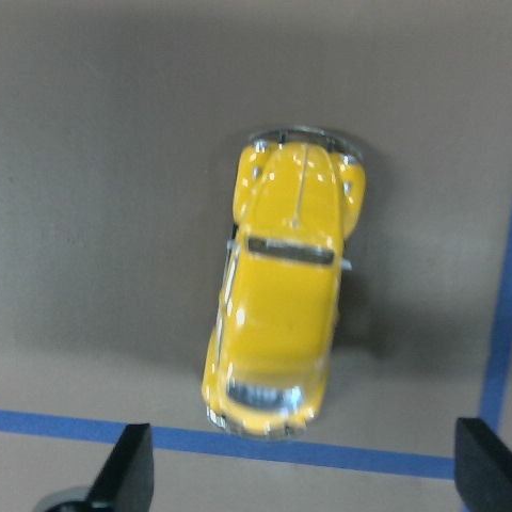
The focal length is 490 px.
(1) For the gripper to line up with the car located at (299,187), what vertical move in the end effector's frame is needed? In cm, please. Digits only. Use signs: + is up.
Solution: 8.1
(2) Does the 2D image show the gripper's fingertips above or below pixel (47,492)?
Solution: above
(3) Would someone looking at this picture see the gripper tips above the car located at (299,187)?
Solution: no
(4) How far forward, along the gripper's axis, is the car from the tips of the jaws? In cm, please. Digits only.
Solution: 3.5
